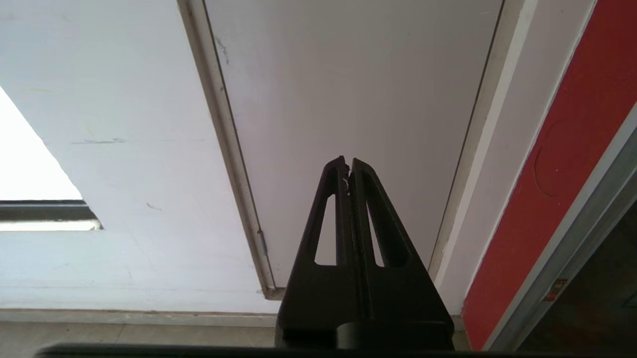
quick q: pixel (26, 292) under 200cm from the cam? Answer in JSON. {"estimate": true}
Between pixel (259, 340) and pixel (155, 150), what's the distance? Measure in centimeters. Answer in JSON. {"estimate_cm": 80.7}
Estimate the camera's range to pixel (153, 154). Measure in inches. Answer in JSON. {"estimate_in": 28.7}
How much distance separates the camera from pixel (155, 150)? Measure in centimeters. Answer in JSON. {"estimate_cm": 72.1}
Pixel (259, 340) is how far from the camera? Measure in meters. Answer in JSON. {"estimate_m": 1.174}
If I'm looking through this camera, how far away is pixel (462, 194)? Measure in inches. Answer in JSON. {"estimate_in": 31.2}
